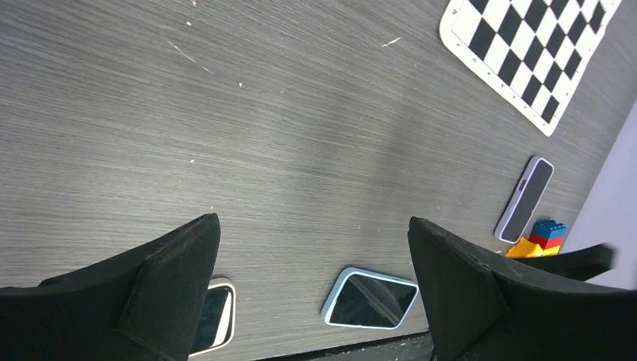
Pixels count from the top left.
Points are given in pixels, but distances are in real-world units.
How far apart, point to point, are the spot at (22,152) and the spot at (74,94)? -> 0.049 m.
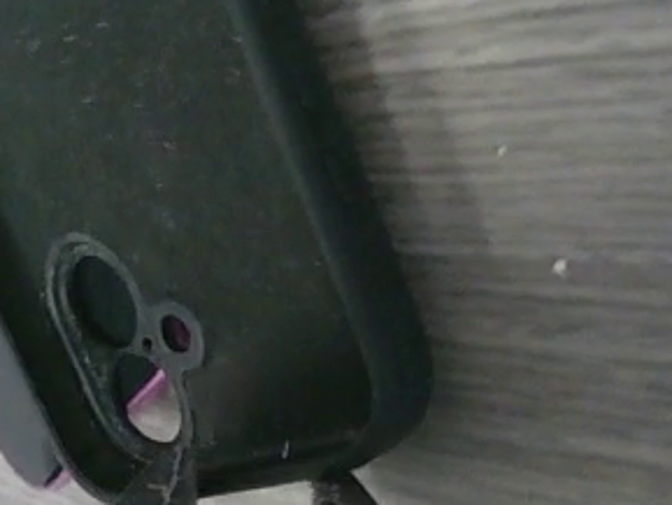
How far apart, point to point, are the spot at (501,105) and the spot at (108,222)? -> 0.066 m.
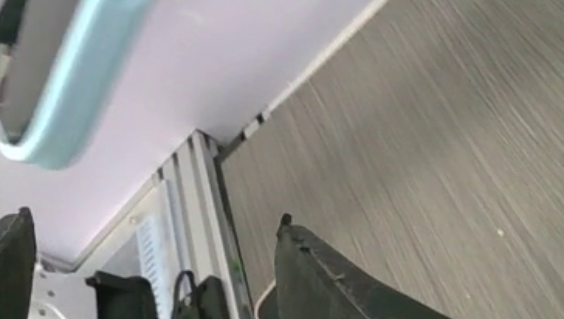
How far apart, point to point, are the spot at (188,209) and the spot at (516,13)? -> 0.381 m.
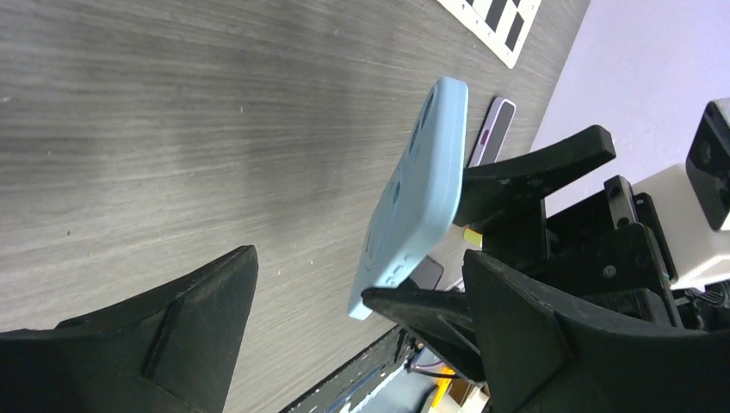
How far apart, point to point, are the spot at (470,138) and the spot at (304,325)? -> 0.300 m.
